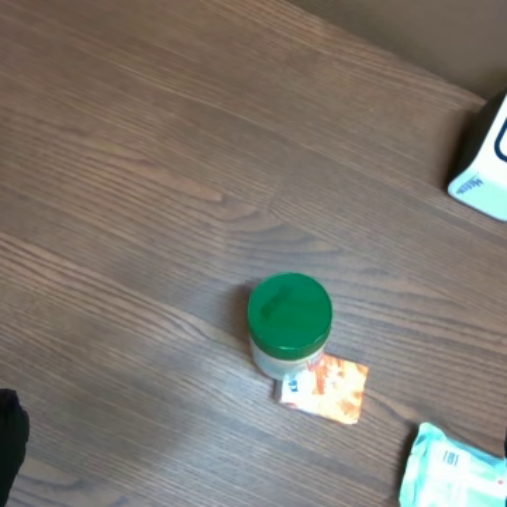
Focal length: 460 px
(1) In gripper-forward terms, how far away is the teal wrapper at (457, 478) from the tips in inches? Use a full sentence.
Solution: The approach depth from the fingertips to the teal wrapper at (457, 478) is about 8.8 inches.
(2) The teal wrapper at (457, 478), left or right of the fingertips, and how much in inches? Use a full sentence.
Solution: Laterally, the teal wrapper at (457, 478) lies away from the gripper tips by 7.9 inches to the right.
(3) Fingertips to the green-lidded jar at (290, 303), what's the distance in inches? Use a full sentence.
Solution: The Euclidean distance from the gripper fingertips to the green-lidded jar at (290, 303) is 10.3 inches.
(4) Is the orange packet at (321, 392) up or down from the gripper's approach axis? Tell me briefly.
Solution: The gripper should go down.
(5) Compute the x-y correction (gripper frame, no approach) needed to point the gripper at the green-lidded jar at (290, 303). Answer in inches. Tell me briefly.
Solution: Move 1.4 inches to the right and 4.7 inches down.
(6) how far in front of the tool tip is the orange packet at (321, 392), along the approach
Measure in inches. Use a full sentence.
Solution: In the gripper's forward direction, the gap from the tips to the orange packet at (321, 392) measures 9.4 inches.
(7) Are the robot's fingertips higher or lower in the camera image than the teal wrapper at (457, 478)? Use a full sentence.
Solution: In the camera image, the robot's fingertips appear higher than the teal wrapper at (457, 478).
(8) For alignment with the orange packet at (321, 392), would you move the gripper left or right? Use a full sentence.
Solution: To grasp the orange packet at (321, 392), the jaws have to slide right.
